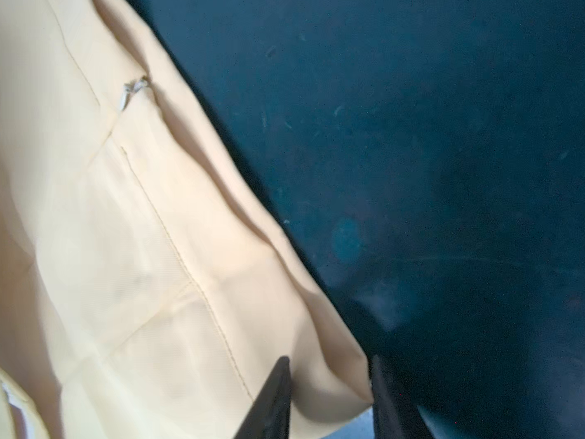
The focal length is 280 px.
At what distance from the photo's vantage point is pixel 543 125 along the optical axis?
65 mm

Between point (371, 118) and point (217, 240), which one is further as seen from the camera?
point (217, 240)

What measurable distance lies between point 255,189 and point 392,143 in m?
0.06

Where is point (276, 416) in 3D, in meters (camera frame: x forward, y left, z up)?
(0.069, 0.003, -0.044)

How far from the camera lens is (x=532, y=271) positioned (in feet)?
0.23

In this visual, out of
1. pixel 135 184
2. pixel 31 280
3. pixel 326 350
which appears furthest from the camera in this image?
pixel 31 280

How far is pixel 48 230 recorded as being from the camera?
191 mm

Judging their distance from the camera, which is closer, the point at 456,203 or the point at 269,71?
the point at 456,203

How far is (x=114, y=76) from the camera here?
145 millimetres

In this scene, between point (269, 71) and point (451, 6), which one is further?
point (269, 71)

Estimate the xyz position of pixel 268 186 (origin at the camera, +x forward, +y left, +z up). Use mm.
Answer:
(115, 9, 13)

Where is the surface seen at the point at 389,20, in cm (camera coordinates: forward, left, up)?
(8.3, -3.1, 5.9)

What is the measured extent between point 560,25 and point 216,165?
4.69 inches

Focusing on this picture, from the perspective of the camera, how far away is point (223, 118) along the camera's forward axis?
12.3 cm

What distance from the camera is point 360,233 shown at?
0.10m

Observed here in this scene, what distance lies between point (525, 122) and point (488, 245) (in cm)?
3.3

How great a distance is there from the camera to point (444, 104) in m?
0.08

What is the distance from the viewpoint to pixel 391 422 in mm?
64

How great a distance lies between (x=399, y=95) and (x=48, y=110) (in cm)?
20.1

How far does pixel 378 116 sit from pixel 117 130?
4.96 inches

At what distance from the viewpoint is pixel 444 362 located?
8.4cm

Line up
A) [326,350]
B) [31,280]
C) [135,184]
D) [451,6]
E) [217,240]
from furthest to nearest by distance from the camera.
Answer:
[31,280] → [135,184] → [217,240] → [326,350] → [451,6]

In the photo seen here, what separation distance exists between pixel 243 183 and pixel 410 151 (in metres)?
0.07
